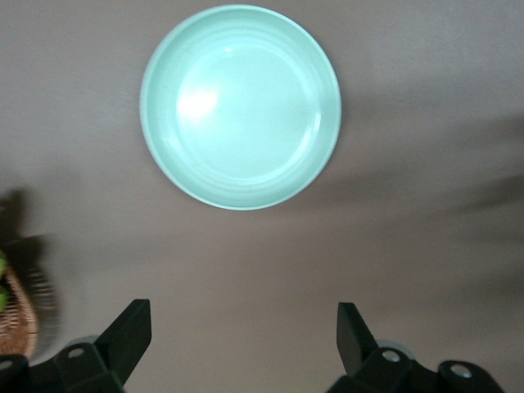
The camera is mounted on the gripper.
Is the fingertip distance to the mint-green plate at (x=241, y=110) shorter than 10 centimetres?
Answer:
No.
